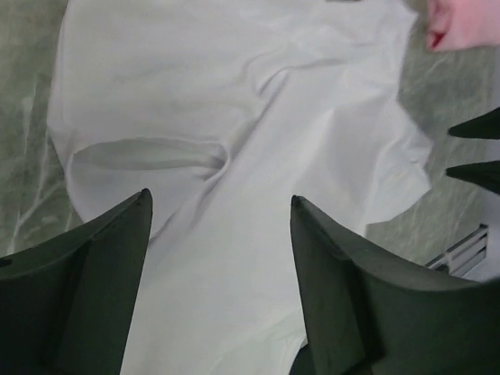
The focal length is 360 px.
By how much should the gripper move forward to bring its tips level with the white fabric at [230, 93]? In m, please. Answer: About 0.151 m
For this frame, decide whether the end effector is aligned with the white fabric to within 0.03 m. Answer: No
